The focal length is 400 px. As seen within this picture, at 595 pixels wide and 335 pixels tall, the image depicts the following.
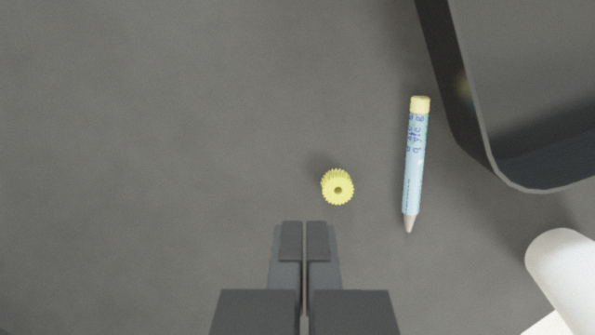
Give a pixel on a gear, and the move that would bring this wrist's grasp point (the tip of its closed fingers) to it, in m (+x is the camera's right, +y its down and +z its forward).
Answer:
[335, 180], offset (0.023, -0.021, 0.125)

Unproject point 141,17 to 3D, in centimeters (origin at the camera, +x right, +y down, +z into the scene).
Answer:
(-9.9, -9.5, 25.4)

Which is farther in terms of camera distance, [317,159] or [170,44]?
[317,159]

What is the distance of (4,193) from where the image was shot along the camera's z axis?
29.4 centimetres

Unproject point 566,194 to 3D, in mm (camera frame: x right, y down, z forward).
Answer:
(201, 20, 299)

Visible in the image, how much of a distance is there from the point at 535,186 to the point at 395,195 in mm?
91

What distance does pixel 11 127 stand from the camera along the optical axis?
0.277 metres

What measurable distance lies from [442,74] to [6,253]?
346mm

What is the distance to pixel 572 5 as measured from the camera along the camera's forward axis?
25.1cm

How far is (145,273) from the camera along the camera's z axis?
0.319 m

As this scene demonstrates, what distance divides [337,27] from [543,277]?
22.9 centimetres

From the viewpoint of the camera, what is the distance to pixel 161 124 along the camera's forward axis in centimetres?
27.8

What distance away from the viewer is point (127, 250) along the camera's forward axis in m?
0.312

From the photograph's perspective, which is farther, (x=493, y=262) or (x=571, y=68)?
(x=493, y=262)

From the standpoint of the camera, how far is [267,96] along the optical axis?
0.891ft

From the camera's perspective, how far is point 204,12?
0.830 feet

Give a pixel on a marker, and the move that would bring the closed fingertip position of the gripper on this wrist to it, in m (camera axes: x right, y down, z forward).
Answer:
[415,159], offset (0.078, -0.036, 0.123)

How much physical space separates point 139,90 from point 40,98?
0.222ft

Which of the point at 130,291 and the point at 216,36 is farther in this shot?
the point at 130,291
